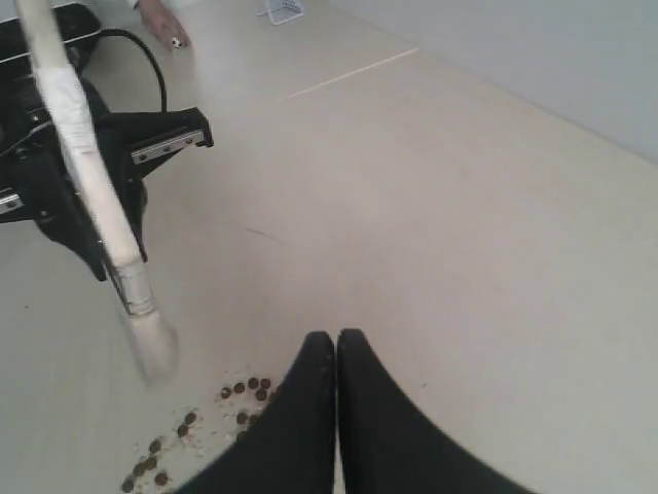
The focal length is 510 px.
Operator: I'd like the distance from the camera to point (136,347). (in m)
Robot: roughly 0.432 metres
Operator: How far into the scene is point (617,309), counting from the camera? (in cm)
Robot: roughly 34.0 centimetres
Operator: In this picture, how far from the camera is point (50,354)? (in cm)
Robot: roughly 45.9 centimetres
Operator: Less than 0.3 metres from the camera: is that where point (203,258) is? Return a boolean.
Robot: false
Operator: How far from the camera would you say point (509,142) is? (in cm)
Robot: roughly 54.4 centimetres
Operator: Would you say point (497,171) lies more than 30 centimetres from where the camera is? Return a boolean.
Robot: true
